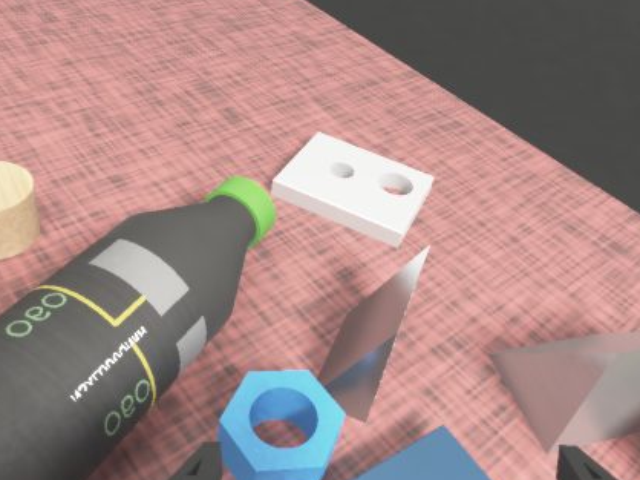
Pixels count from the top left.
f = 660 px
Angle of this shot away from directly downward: 48°
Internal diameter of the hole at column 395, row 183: 2.0 cm
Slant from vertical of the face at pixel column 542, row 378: 0°
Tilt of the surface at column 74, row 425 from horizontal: 56°
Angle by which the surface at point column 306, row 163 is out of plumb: 90°
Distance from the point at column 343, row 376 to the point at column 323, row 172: 14.2 cm
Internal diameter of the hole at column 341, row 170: 1.4 cm
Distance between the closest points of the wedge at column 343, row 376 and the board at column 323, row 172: 5.5 cm
